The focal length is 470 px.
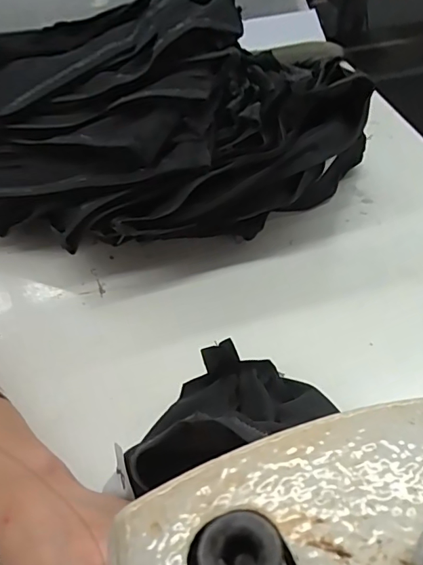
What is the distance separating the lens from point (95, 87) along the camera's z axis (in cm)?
41.6

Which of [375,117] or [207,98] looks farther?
[375,117]

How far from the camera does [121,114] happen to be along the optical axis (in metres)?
0.37

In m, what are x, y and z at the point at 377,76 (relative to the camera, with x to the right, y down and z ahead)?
(0.594, -0.719, 1.750)

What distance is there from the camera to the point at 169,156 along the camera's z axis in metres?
0.36

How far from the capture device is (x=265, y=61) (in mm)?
495

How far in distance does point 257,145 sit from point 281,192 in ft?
0.13

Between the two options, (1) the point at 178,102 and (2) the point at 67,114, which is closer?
(1) the point at 178,102

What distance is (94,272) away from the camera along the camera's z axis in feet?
1.34

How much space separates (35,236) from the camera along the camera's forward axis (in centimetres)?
43.9

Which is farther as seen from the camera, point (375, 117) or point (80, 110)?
point (375, 117)

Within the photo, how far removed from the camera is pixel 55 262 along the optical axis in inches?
16.56

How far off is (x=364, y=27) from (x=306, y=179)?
2.10 meters

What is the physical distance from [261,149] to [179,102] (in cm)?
6.7

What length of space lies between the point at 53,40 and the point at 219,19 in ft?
0.59

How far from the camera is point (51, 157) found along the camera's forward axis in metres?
0.40

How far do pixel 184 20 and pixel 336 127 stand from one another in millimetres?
139

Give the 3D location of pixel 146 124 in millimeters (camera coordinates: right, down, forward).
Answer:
(-46, -112, 367)

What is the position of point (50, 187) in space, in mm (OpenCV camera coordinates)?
(-123, -70, 388)

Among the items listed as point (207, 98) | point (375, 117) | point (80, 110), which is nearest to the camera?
point (207, 98)

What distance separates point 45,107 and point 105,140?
82 millimetres

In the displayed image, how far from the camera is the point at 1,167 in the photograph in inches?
16.34

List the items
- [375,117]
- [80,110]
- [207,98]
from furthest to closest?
[375,117] → [80,110] → [207,98]
